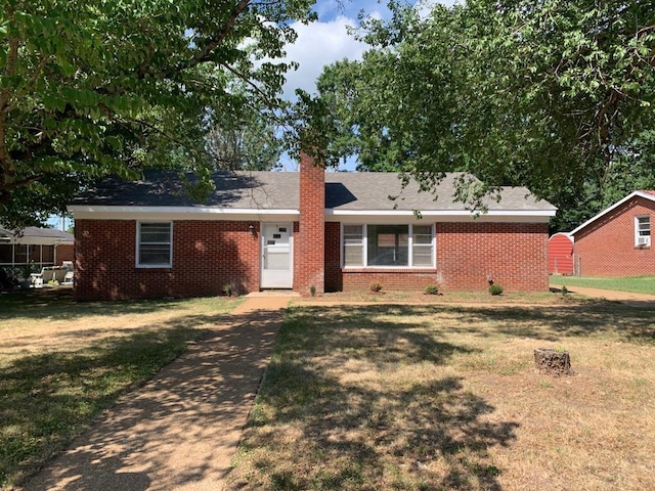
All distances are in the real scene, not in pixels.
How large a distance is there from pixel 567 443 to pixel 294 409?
230 centimetres

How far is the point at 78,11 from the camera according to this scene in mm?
3609

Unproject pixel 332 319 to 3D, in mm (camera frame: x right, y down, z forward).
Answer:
(95, 1537, 9828)

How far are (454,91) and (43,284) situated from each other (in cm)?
2004

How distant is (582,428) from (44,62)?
5137 mm

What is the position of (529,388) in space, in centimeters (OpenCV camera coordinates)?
(213, 151, 501)

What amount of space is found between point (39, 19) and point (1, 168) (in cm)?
379

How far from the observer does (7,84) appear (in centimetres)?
338

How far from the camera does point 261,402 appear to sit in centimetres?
466

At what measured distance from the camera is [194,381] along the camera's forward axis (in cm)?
555

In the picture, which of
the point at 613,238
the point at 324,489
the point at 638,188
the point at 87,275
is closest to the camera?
the point at 324,489

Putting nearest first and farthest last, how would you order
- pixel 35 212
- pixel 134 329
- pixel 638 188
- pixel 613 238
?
pixel 134 329 → pixel 35 212 → pixel 613 238 → pixel 638 188

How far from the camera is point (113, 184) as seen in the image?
627 inches

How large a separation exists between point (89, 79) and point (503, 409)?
498 centimetres

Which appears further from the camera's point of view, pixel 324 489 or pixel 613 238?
pixel 613 238

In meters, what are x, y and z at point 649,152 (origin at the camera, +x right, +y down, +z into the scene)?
(6.13, -1.76, 9.03)

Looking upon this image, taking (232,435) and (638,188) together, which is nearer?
(232,435)

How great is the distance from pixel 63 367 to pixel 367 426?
4.23 metres

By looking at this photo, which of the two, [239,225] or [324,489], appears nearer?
[324,489]

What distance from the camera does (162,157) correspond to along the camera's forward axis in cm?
728

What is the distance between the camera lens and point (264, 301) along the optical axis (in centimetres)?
1316

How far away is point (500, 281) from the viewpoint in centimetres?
1543

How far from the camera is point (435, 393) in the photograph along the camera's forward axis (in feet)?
16.0
